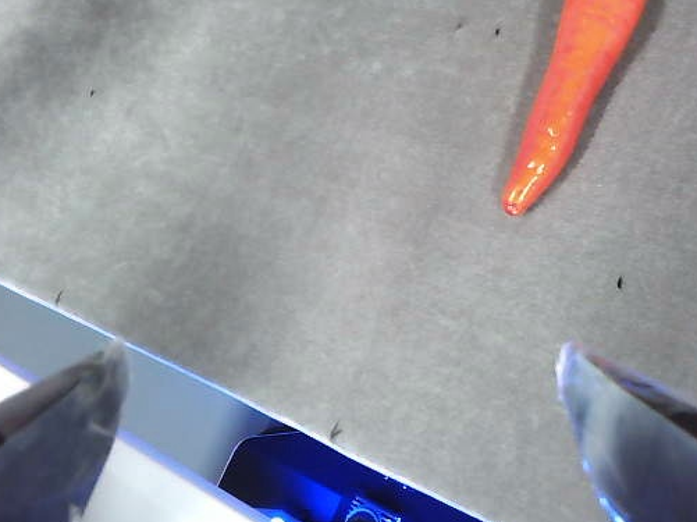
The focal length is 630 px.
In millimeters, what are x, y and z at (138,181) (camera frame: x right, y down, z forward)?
(-145, -55, 432)

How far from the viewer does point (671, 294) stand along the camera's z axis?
0.298 m

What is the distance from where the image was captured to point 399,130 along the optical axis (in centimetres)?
37.3

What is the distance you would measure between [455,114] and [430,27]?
6.5 cm

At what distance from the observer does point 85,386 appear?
11.1 cm

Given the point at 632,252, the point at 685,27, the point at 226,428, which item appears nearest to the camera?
the point at 632,252

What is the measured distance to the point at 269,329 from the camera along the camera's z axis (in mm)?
367

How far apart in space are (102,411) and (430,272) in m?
0.244

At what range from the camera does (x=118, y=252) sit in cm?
42.0

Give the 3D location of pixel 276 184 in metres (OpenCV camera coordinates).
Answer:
(-0.046, -0.048, 0.392)

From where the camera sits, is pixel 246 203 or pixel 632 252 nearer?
pixel 632 252

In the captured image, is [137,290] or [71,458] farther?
[137,290]

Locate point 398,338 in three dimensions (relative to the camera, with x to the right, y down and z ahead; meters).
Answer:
(0.027, 0.042, 0.338)

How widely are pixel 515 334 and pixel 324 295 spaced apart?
108 millimetres

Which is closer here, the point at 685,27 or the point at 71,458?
the point at 71,458

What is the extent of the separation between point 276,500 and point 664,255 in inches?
31.49

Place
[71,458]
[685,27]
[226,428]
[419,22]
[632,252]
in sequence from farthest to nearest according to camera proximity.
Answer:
[226,428] → [419,22] → [685,27] → [632,252] → [71,458]

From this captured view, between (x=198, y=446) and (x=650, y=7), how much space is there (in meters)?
1.027

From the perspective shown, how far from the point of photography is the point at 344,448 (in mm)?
332

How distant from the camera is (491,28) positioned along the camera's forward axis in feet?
1.221

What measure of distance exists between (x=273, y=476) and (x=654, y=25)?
83.9 cm

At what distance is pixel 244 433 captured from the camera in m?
1.120

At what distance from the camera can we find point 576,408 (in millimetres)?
127
